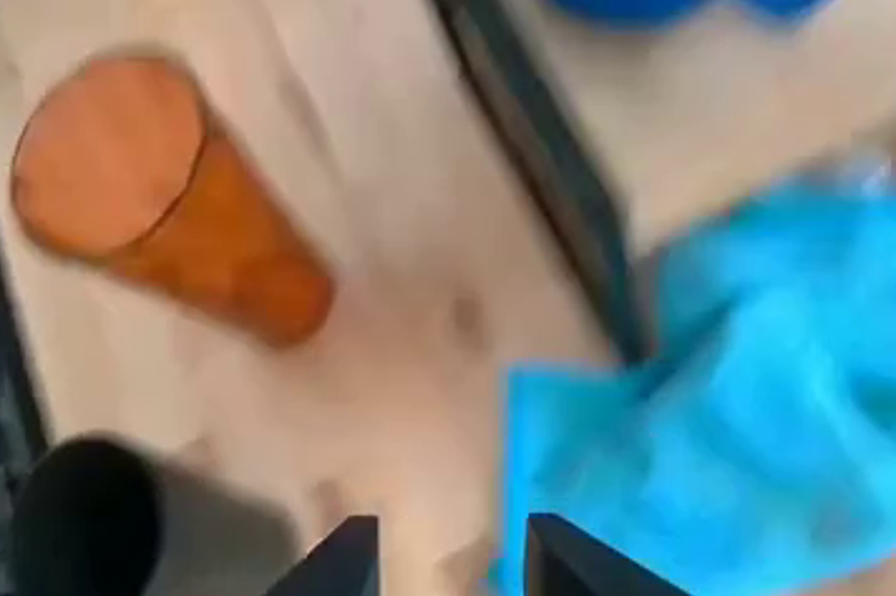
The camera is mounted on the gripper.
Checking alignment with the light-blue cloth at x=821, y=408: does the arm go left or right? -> Right.
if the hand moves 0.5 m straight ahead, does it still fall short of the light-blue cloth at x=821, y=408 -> No
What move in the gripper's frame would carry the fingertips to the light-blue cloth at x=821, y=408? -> 0.160 m right, 0.055 m down and 0.201 m forward.
